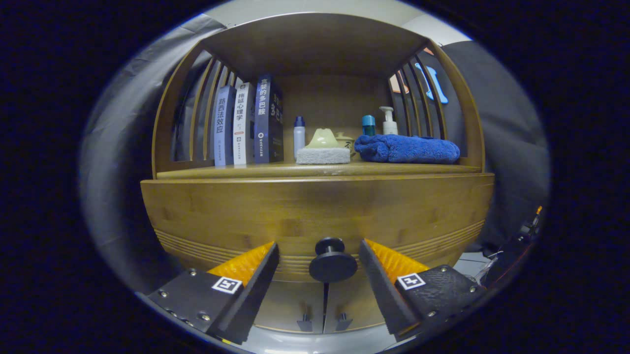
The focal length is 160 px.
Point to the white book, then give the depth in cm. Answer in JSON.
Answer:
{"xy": [242, 124], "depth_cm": 32.5}

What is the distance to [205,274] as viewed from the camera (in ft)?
0.207

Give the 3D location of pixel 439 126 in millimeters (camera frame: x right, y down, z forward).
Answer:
(283, -154, 276)

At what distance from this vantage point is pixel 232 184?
133 millimetres

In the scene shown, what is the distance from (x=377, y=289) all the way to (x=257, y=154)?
35.2cm

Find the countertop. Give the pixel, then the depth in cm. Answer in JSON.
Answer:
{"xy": [315, 170], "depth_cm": 14.4}

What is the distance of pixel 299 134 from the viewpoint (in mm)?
398

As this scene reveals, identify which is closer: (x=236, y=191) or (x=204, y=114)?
(x=236, y=191)

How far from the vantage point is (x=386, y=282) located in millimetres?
73

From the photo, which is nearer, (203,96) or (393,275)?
(393,275)

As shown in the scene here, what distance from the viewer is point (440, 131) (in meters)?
0.258

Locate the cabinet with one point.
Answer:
[315, 44]

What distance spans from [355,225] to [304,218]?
0.047m

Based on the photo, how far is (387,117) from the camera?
0.410 m

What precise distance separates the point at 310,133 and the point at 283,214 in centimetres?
41.5

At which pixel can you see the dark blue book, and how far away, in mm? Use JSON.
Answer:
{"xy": [266, 119], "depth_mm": 325}

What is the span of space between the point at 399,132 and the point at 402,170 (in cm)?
38.9

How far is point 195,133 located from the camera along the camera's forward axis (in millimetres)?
247

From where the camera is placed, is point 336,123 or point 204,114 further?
point 336,123

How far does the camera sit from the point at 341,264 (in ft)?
0.372

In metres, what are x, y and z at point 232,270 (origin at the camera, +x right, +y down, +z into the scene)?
(-0.060, 0.070, 0.084)

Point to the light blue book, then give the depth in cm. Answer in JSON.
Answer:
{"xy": [223, 125], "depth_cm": 31.1}
